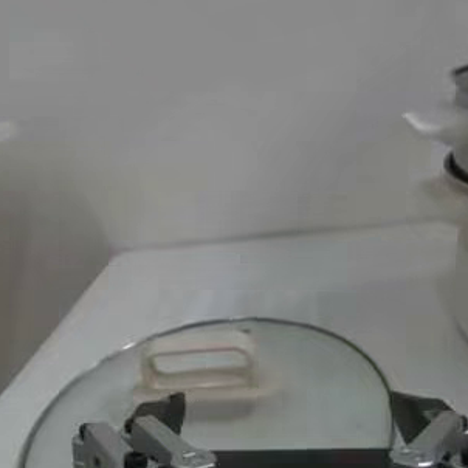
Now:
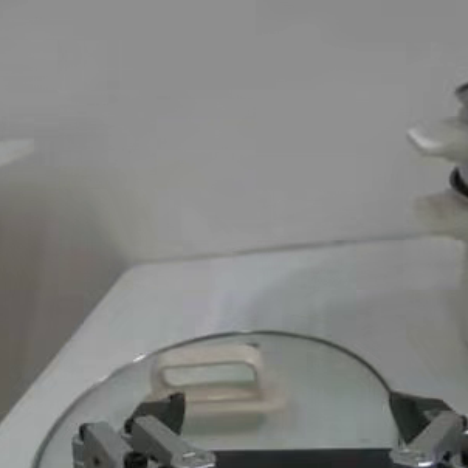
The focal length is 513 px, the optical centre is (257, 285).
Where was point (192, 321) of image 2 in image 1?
[182, 308]
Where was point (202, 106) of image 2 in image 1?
[191, 89]
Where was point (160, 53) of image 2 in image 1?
[148, 34]
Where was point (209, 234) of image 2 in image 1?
[199, 221]
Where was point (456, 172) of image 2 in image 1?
[450, 156]
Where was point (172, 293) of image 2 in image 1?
[161, 280]
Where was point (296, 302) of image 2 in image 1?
[287, 289]
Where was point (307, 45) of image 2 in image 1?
[298, 28]
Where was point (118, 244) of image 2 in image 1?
[106, 230]
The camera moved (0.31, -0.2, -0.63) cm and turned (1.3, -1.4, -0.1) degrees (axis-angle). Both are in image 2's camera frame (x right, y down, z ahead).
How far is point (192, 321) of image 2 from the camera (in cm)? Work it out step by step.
Same point in image 1: (182, 308)
Lens distortion: small
Without the rotation = (182, 308) rotated by (-1.3, 1.4, 0.1) degrees = (195, 319)
Shift in x = 195 - 192 = 3 px, too small to triangulate
Depth ≈ 58.7 cm
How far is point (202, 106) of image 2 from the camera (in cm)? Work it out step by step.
Same point in image 1: (191, 89)
Lens distortion: small
Without the rotation = (191, 89) rotated by (-1.3, 1.4, 0.1) degrees = (205, 103)
Shift in x = 205 - 202 = 3 px, too small to triangulate
Depth ≈ 68.8 cm
